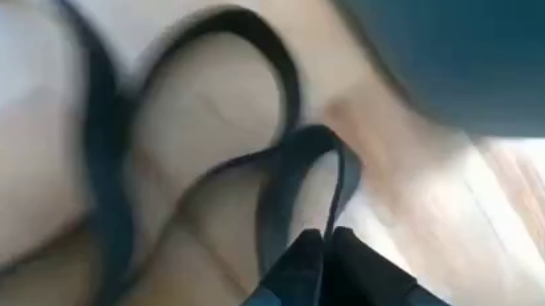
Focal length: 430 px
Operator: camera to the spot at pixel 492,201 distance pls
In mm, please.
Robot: 140 millimetres
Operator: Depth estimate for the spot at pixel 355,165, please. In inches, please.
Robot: 5.0 inches
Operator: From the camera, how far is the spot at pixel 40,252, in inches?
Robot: 4.1 inches
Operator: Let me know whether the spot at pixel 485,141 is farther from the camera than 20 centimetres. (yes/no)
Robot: no
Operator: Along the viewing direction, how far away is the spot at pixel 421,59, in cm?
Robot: 10.8 centimetres
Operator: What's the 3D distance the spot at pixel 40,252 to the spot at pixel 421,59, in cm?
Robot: 10.4 centimetres
